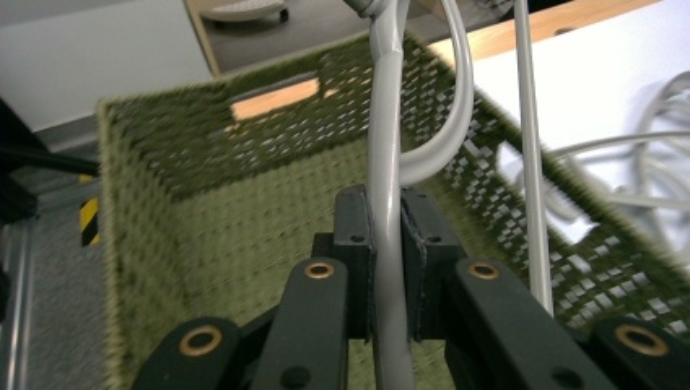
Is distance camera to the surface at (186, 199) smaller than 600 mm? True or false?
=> True
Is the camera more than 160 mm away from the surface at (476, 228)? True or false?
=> True
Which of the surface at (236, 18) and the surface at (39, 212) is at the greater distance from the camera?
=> surface at (236, 18)
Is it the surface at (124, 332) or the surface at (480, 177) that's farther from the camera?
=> surface at (480, 177)
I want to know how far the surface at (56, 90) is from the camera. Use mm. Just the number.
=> 1134
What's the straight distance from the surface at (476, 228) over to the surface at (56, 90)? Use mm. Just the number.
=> 1387
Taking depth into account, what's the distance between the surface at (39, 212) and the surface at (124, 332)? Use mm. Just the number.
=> 1309
